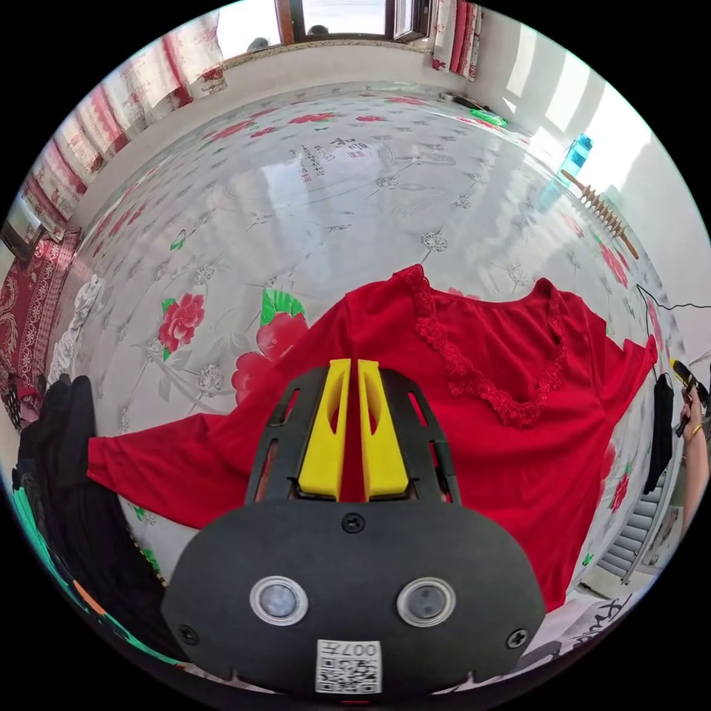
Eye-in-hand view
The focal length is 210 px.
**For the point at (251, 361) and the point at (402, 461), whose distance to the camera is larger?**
The point at (251, 361).

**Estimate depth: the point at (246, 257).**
9.5 inches.

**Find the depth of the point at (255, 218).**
10.2 inches.

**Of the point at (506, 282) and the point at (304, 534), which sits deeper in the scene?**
The point at (506, 282).

